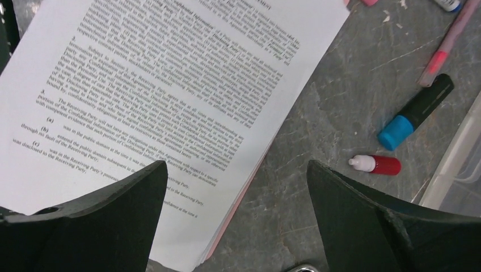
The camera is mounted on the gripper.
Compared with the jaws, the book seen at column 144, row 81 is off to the left.
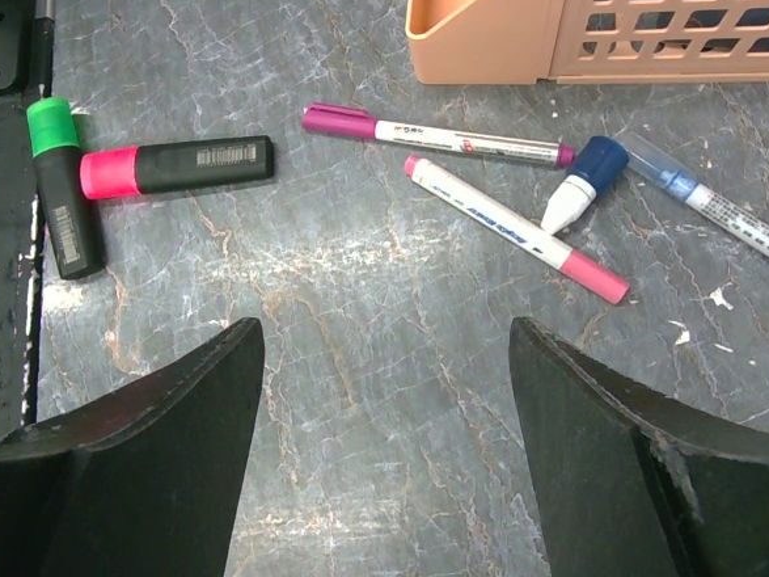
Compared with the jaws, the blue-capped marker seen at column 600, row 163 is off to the right.
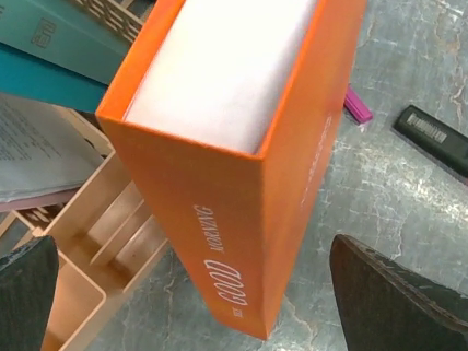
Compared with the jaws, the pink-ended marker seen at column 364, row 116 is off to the right.
